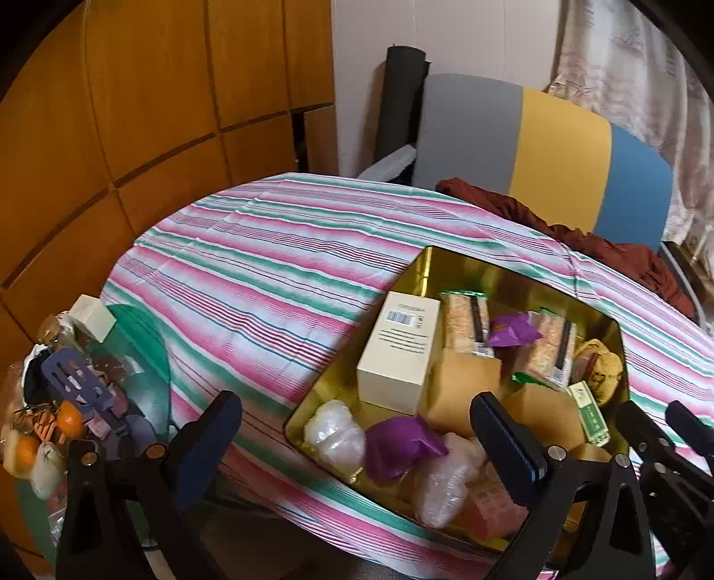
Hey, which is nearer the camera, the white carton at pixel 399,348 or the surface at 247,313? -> white carton at pixel 399,348
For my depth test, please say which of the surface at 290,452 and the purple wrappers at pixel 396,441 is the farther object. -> surface at 290,452
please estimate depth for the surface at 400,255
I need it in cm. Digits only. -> 39.6
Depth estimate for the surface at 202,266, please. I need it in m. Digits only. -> 0.404
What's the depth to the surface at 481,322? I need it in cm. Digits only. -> 27.4
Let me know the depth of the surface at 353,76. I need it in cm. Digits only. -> 98.5
